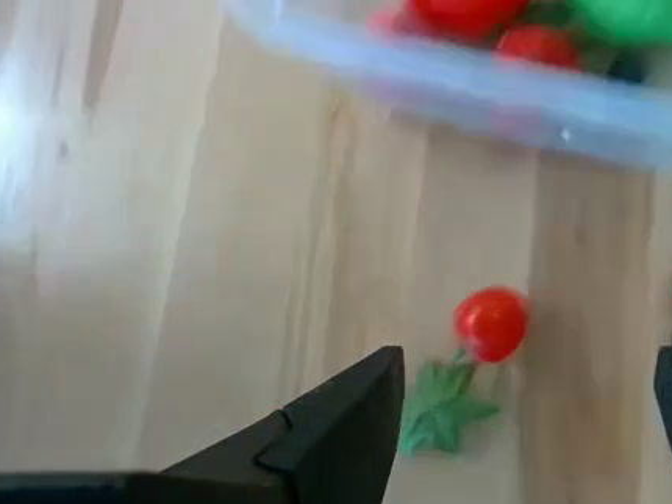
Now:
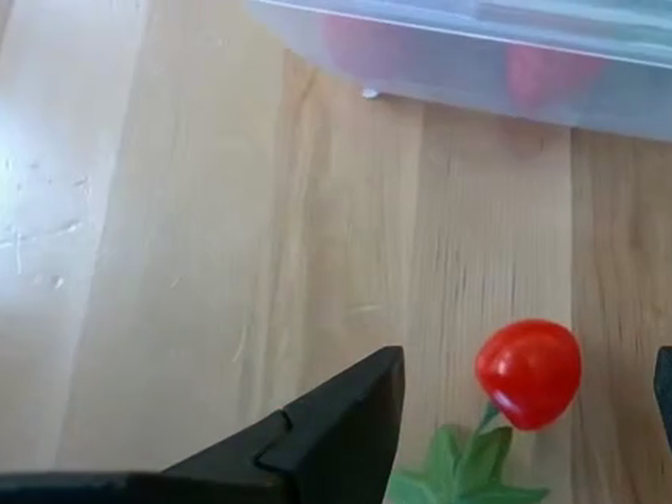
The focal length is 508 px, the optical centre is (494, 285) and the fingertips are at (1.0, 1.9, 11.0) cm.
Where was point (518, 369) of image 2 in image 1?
[483, 323]
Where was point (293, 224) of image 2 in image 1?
[326, 212]
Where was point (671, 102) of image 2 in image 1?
[612, 140]
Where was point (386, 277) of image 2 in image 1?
[394, 252]
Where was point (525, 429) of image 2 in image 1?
[486, 363]
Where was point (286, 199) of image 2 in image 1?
[321, 193]
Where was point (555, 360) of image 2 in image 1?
[510, 315]
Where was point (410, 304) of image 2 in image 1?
[411, 272]
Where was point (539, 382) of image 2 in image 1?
[499, 332]
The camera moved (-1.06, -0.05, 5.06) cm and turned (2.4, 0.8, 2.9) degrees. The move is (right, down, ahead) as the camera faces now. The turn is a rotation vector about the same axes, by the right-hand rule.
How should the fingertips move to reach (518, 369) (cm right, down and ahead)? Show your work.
Same point in image 1: (483, 323)
Lens distortion: small
Corrected for the turn = (483, 323) rotated by (-2.4, -0.8, -2.9) degrees = (478, 345)
Parallax in x = 478 - 518 = -40 px
Pixels from centre = 478 - 494 = -16 px
Depth = (focal length × move right - pixels from centre × move ahead) / parallax = (508 × (-1.06) - (-16) × 5.06) / (-40) = (-538.48 - (-80.96)) / (-40) = -457.52 / (-40) = 11.4 cm
Right of the camera = (x - centre x) × depth / focal length = (518 - 494) × 11.4 / 508 = 0.5 cm
Down from the camera = (y - centre y) × depth / focal length = (369 - 285) × 11.4 / 508 = 1.9 cm
From the fingertips = (right, down, depth) - fingertips = (0.5, 1.9, 11.4) - (1.0, 1.9, 11.0) = (-0.5, 0.0, 0.4) cm
If I closed now, would that point be between the fingertips? yes
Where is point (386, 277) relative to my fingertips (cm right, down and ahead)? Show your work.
Same point in image 1: (394, 252)
Lens distortion: small
Corrected for the turn = (394, 252) rotated by (-2.4, -0.8, -2.9) degrees = (386, 279)
Parallax in y = 279 - 277 = 2 px, too small to triangulate
Depth ≈ 14.1 cm
Right of the camera = (x - centre x) × depth / focal length = (386 - 494) × 14.1 / 508 = -3.0 cm
Down from the camera = (y - centre y) × depth / focal length = (277 - 285) × 14.1 / 508 = -0.2 cm
From the fingertips = (right, down, depth) - fingertips = (-3.0, -0.2, 14.1) - (1.0, 1.9, 11.0) = (-4.0, -2.1, 3.1) cm
If I closed now, would that point be between the fingertips? no
